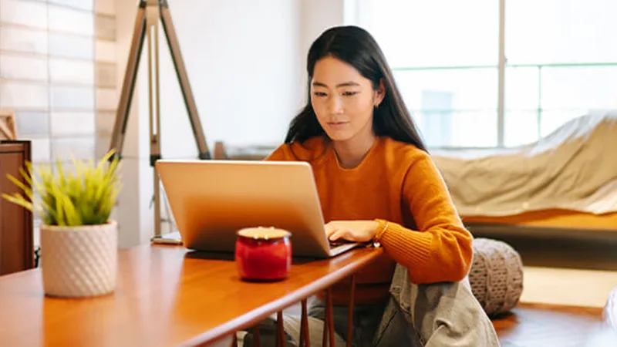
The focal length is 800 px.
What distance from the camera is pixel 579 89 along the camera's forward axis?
19.3 ft

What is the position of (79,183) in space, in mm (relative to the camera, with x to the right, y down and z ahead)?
(-302, 14, 1062)

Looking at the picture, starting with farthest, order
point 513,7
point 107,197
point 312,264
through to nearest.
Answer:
point 513,7, point 312,264, point 107,197

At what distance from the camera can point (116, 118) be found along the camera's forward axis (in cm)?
307

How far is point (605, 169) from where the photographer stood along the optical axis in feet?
12.6

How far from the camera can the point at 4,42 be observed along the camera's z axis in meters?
3.28

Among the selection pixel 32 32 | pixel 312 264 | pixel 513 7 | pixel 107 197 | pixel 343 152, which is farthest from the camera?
pixel 513 7

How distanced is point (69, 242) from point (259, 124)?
463 centimetres

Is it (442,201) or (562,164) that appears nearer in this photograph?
(442,201)

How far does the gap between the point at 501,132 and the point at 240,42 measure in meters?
2.12

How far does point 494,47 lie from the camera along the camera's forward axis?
6062mm

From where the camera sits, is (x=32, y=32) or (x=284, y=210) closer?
(x=284, y=210)

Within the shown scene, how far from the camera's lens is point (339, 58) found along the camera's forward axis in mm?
1653

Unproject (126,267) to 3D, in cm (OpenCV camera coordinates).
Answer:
(-29, 15, 130)

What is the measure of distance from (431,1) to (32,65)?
359 cm

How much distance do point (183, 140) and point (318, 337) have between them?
3013 millimetres

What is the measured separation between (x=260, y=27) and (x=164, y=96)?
5.04 feet

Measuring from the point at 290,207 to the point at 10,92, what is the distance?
236cm

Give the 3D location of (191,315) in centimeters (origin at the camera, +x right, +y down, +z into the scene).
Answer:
(-14, 17, 96)

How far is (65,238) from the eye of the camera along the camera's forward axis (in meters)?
1.05

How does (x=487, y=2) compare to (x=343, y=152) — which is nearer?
(x=343, y=152)

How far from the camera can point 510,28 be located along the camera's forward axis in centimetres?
599

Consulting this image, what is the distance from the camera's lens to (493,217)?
12.9ft
